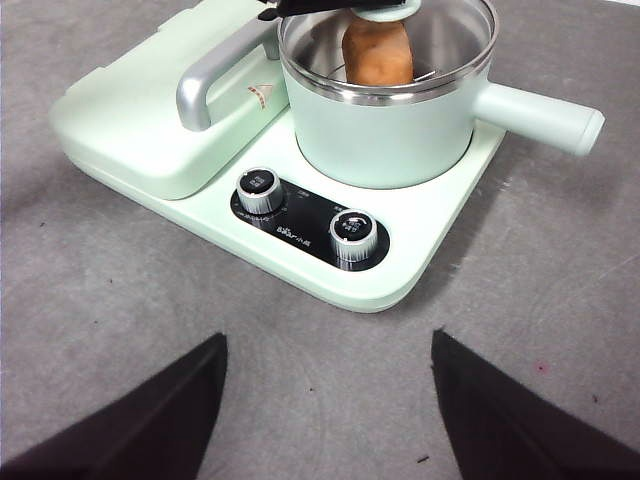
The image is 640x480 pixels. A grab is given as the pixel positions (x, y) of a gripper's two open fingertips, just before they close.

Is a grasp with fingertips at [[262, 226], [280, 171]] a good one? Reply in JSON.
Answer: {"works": false, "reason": "blocked"}

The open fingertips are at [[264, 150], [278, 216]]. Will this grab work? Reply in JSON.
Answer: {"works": false, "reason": "blocked"}

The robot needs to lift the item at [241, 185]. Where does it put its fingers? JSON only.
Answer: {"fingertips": [[252, 164], [265, 233]]}

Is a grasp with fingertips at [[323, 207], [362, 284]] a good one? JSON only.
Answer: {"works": false, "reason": "blocked"}

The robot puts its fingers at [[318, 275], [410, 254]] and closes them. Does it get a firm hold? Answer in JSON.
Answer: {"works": false, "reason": "slips"}

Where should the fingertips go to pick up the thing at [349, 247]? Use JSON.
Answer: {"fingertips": [[316, 241], [393, 239]]}

